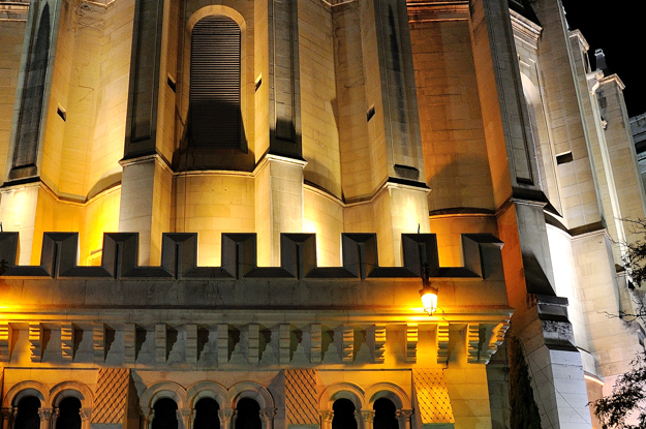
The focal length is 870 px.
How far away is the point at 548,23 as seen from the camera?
106ft

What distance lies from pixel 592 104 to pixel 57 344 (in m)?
23.9

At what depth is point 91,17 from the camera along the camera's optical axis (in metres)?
28.6

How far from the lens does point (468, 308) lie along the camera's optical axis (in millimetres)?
18191

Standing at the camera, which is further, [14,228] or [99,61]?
[99,61]

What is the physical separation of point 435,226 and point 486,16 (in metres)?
7.36

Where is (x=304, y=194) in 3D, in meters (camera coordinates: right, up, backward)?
(-0.54, 0.56, -24.52)

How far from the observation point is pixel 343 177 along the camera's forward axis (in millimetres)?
26851

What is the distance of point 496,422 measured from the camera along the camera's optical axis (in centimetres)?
2204

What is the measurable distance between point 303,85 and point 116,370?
12.0m

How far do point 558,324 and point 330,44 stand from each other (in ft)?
38.3

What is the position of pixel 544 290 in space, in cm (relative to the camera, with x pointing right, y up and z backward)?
(593, -205, -2411)

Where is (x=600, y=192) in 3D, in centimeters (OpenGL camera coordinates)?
(958, 77, -3111)

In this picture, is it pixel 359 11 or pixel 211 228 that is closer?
pixel 211 228

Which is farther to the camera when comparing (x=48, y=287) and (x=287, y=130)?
(x=287, y=130)

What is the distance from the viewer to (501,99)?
27.2m

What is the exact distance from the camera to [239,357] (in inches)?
710

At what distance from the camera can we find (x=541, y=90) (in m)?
31.7

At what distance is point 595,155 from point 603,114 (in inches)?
176

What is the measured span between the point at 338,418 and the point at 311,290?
2725 millimetres

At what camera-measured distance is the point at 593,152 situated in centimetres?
3301

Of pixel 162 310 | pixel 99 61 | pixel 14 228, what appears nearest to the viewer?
pixel 162 310

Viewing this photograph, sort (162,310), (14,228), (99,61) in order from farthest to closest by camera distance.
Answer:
(99,61), (14,228), (162,310)
